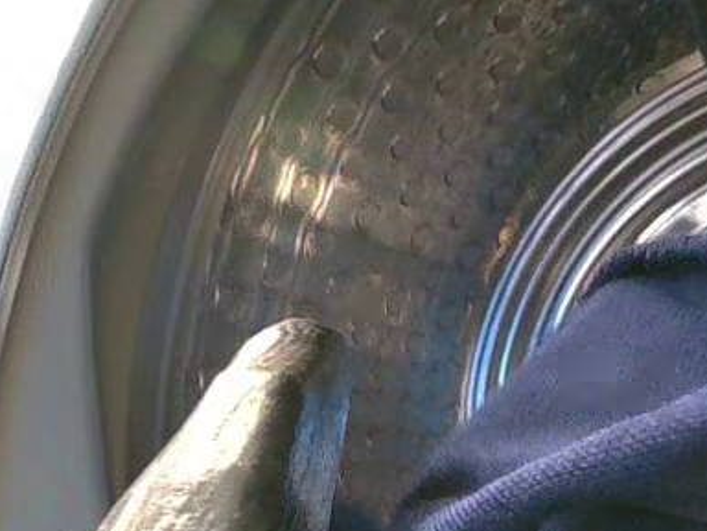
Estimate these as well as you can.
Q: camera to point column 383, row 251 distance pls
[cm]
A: Roughly 51.6 centimeters
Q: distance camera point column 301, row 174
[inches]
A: Roughly 17.2 inches
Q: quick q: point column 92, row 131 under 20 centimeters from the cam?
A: Nope
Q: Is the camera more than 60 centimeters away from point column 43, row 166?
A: Nope
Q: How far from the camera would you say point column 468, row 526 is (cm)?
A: Roughly 7.2 centimeters
